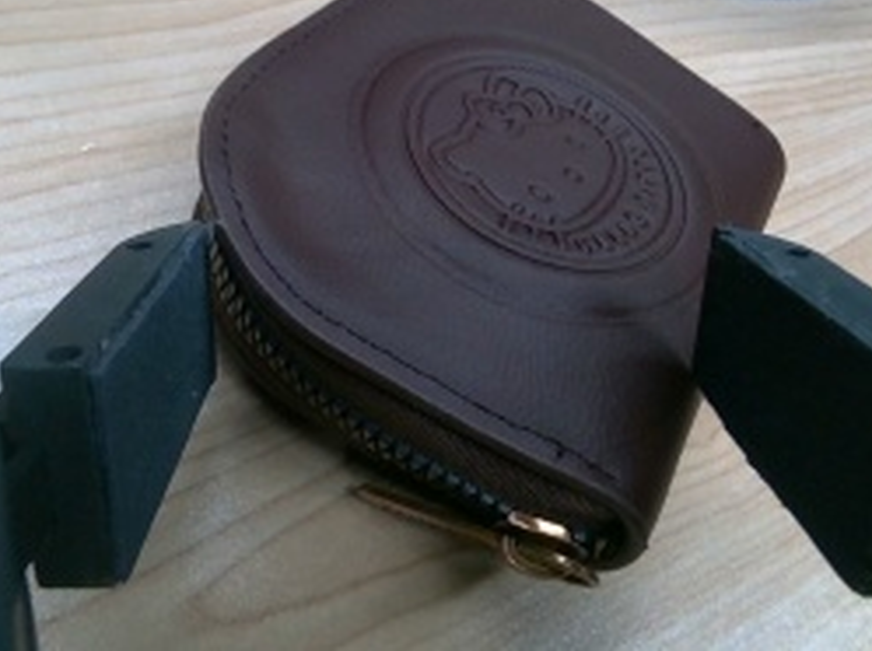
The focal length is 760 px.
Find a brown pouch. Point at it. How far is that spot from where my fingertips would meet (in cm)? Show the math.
Where the fingertips would meet: pixel (447, 282), depth ≈ 11.4 cm
Brown pouch: pixel (478, 166), depth ≈ 11.9 cm
Forward = object depth - fingertip depth = 11.9 - 11.4 = 0.5 cm
Right of the fingertips ≈ 0.5 cm
Down from the fingertips ≈ -1.8 cm
Straight-line distance = √(forward² + right² + down²) = √(0.5² + 0.5² + (-1.8)²) = 1.9 cm
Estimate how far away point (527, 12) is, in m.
0.151
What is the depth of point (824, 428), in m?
0.075
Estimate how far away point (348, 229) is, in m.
0.104
